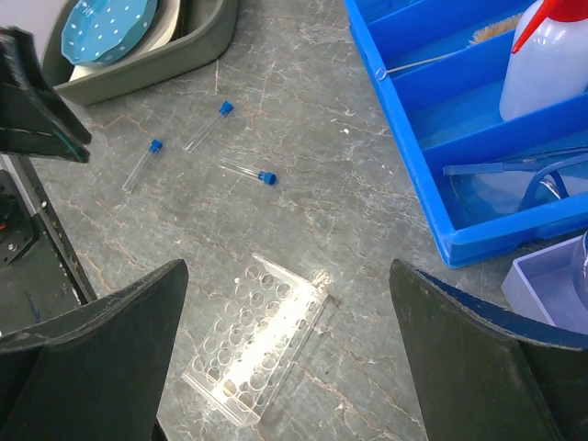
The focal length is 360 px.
> Tell me whether the jaws would still fall short of the grey tray at (211, 18) once pushed 0.7 m along their axis. Format: JSON
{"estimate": false}
> remaining fingertip advance to the blue cap at (225, 109)? Answer in meters. No need to be exact. Format: JSON
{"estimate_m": 0.34}
> What's the sideways correction so the jaws line up with the grey tray at (211, 18)? Answer in meters. No need to be exact. Format: JSON Use signs: + is left.
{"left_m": 0.10}
> How much left-right adjustment before the fingers are lined up with the blue cap at (225, 109)? Answer in meters. No need to be exact. Format: JSON Positive means left.
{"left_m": 0.08}
